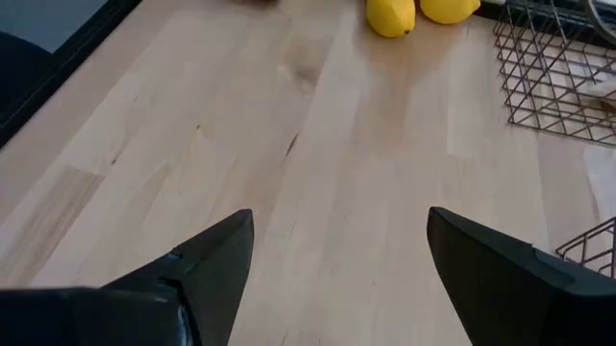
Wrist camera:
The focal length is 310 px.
The side of the gripper that the lemon located at x=390, y=13 is on is the right.
The remaining forward travel before the fingers are even with the lemon located at x=390, y=13 is 29.8cm.
